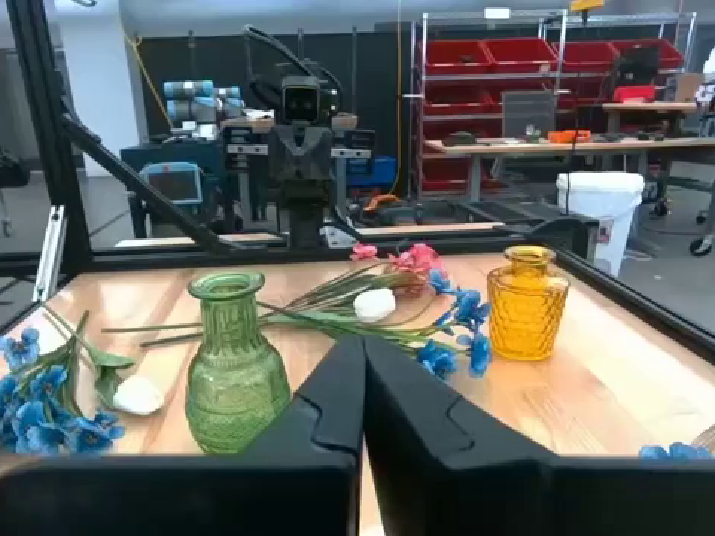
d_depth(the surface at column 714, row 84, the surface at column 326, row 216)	2288 mm
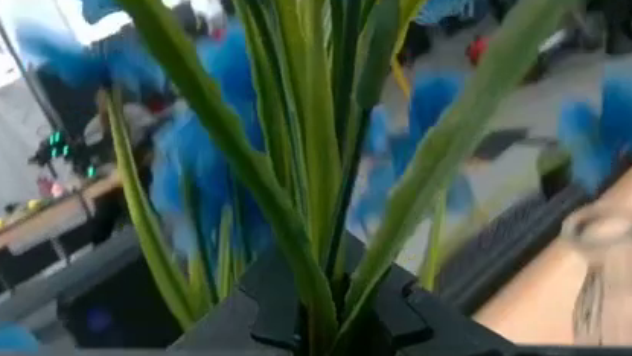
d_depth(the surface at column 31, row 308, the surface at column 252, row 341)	2126 mm
